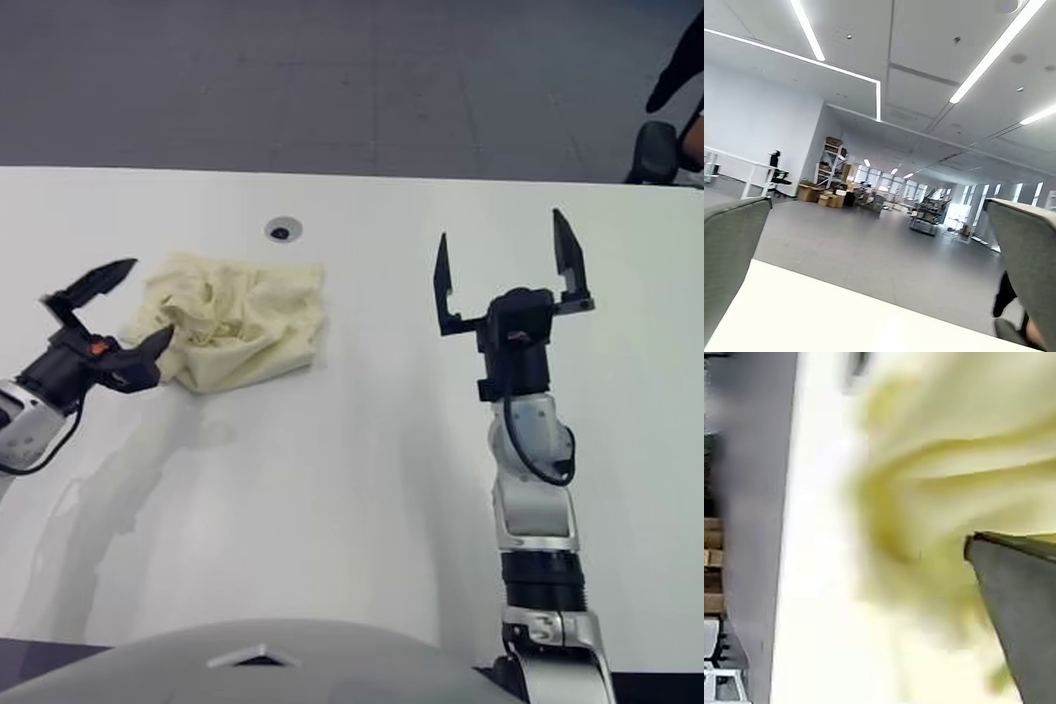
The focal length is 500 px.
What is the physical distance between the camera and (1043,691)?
82mm

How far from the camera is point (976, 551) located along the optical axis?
10.0cm

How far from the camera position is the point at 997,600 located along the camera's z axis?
9.4 cm

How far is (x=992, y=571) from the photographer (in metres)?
0.095

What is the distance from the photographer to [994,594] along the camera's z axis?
0.311 ft

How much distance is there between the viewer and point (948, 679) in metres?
0.225

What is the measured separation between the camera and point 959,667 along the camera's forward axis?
8.40 inches

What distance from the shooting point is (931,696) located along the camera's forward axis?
243 mm
